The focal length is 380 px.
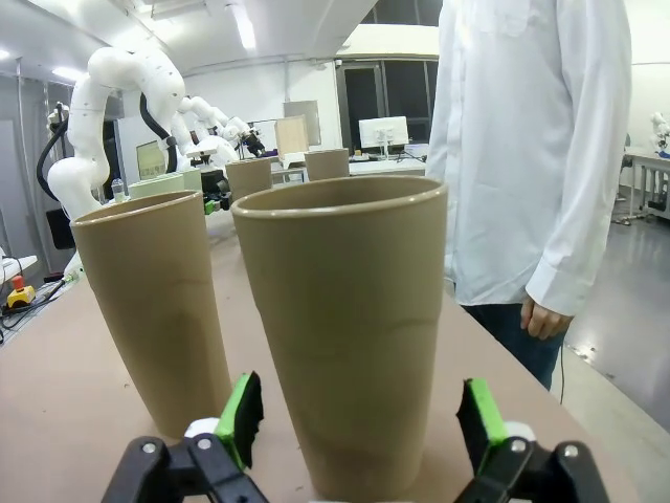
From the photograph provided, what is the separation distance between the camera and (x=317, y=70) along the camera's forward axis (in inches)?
223.65

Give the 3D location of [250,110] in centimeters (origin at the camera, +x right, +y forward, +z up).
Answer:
(-139.7, 573.5, 256.0)

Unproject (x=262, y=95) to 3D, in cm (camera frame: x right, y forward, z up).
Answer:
(-120.5, 568.6, 280.1)

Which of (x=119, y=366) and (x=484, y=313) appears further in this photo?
(x=484, y=313)

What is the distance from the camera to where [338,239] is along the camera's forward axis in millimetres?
117

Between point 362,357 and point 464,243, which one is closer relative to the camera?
point 362,357

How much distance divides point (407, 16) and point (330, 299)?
6.97 metres

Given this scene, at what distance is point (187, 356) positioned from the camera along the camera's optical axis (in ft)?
0.70

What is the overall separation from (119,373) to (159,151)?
11.165 feet

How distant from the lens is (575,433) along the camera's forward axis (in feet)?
0.63

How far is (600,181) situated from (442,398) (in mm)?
382

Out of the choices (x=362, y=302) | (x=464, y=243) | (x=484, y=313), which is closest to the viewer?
(x=362, y=302)

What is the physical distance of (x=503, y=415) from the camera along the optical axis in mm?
226

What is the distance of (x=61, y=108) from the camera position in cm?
199.8

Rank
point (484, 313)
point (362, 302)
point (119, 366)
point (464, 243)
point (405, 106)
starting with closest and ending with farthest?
1. point (362, 302)
2. point (119, 366)
3. point (464, 243)
4. point (484, 313)
5. point (405, 106)

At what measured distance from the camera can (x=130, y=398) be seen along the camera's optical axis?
0.28 m

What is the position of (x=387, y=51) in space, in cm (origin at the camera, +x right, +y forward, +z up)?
(89.7, 561.8, 362.7)

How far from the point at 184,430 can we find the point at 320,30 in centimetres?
541.9

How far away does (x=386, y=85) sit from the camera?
584.8 cm

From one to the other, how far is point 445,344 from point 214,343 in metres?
0.20

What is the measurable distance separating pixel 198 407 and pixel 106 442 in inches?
3.62

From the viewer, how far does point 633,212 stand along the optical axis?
3785 millimetres
